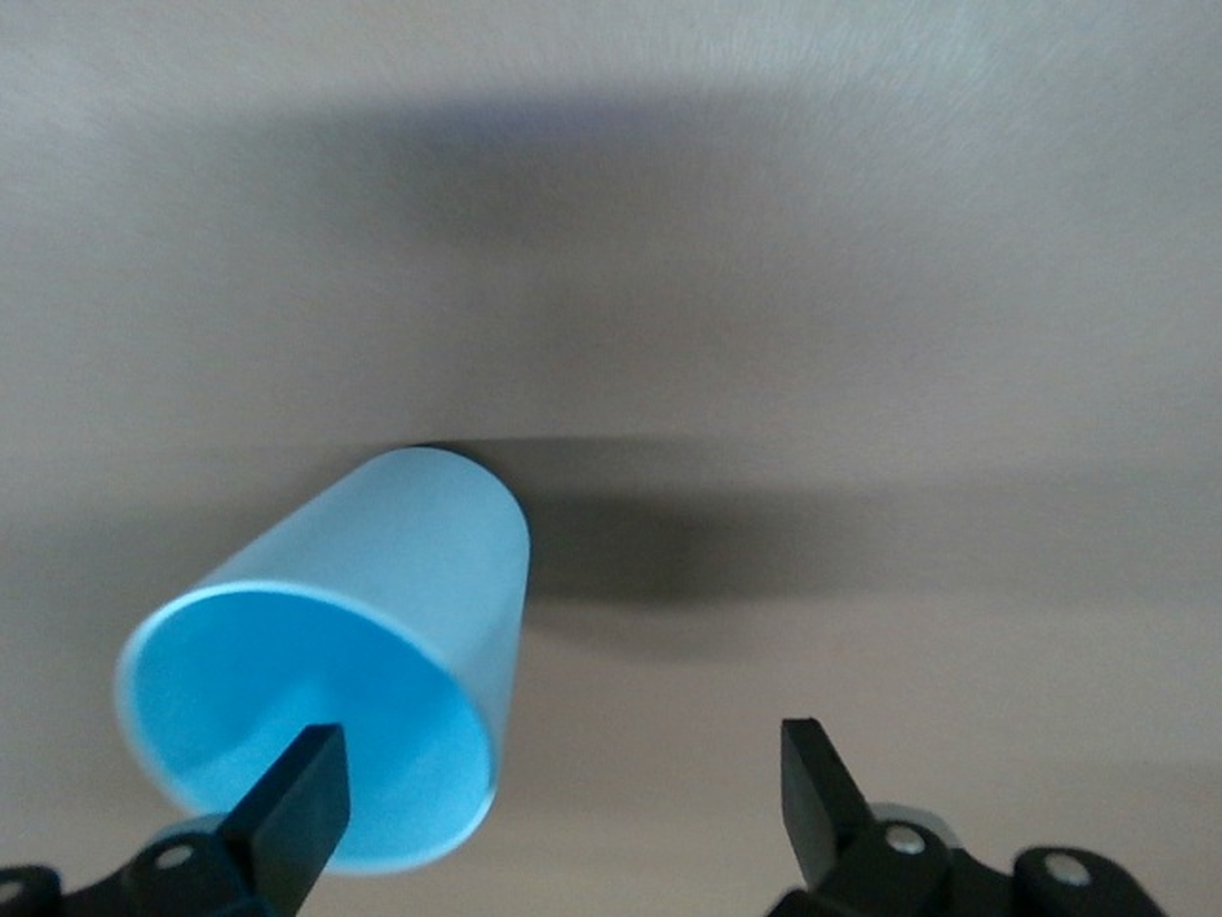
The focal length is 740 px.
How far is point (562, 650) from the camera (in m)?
0.228
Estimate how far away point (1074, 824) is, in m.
0.240
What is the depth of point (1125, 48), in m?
0.142
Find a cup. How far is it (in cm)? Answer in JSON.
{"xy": [371, 658], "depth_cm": 20.2}
